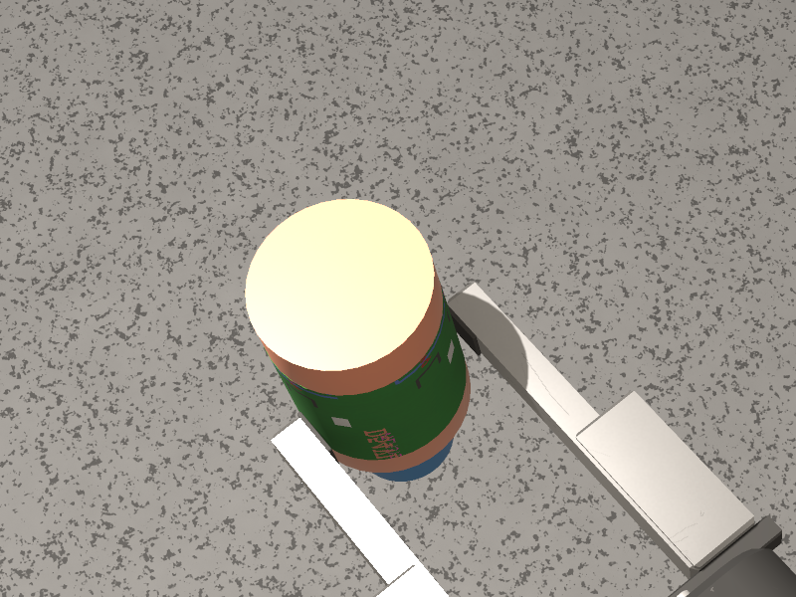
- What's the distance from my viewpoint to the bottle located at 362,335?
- 17.9 in
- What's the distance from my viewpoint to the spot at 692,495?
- 18.4 in
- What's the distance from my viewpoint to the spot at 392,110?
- 65.8 in
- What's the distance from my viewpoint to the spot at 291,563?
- 58.6 in
